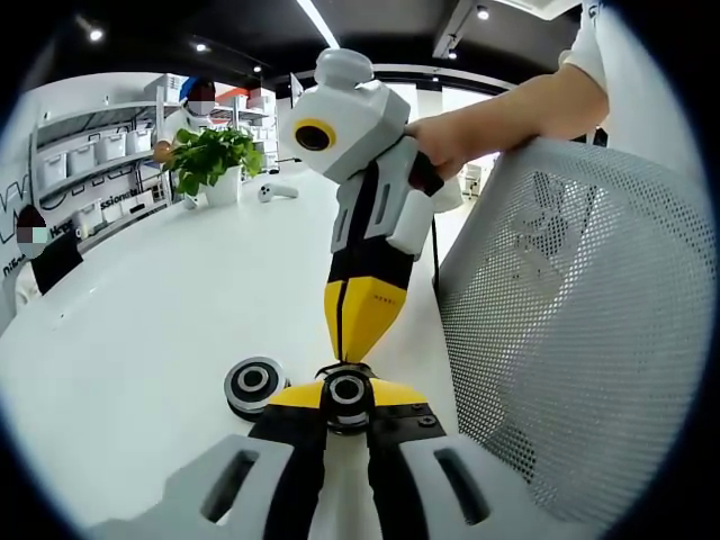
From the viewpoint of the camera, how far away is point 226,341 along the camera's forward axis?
0.585ft

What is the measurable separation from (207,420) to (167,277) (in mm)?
271

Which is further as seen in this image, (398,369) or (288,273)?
(288,273)

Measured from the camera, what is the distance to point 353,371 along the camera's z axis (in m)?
0.133

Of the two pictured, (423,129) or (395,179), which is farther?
(423,129)

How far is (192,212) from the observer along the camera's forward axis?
2.264 ft

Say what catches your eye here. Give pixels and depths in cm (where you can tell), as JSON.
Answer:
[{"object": "wheel", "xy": [344, 392], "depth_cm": 12.6}, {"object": "mesh chair", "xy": [563, 316]}]

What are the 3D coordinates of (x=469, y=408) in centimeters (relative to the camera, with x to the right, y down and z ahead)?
(7.6, 9.0, 12.6)

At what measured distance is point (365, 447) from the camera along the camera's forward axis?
0.107m

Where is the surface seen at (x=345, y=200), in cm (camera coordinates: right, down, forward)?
(-0.7, -5.4, 17.0)

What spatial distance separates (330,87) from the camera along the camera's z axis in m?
0.110

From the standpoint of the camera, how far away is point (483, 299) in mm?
178

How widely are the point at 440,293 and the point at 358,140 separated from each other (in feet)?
0.583

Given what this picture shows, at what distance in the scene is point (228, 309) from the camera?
0.217 metres

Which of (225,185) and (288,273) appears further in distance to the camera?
(225,185)

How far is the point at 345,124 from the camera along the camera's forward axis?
0.119m

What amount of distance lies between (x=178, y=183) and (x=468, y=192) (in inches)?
200.88

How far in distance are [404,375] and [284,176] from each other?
1484mm
